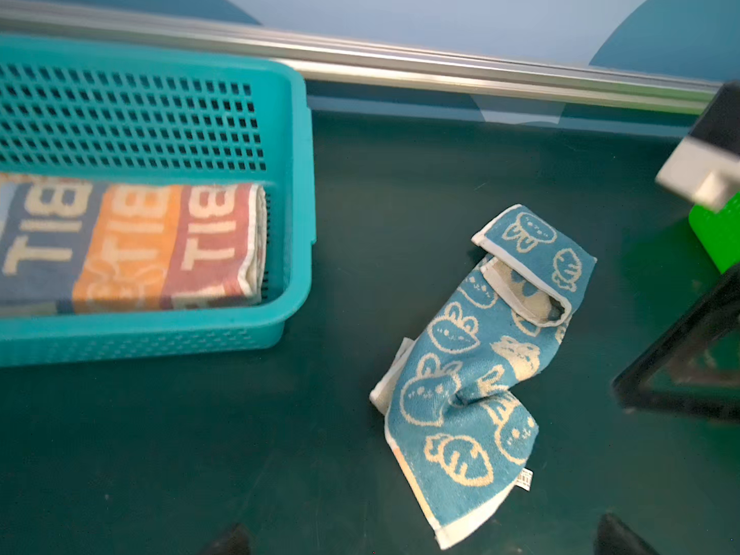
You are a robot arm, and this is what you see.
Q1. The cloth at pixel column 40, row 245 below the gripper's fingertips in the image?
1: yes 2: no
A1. 2: no

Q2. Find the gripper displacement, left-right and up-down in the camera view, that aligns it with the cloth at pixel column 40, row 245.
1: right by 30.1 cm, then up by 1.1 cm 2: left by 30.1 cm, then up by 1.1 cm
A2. 2: left by 30.1 cm, then up by 1.1 cm

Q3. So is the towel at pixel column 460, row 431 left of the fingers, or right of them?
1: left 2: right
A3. 2: right

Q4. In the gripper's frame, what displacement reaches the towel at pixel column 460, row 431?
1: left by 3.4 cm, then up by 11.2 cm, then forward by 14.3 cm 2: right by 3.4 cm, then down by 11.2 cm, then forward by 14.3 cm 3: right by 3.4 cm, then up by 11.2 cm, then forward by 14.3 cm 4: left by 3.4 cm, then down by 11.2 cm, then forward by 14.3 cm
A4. 2: right by 3.4 cm, then down by 11.2 cm, then forward by 14.3 cm

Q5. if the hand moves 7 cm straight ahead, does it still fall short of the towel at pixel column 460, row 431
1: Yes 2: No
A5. 1: Yes

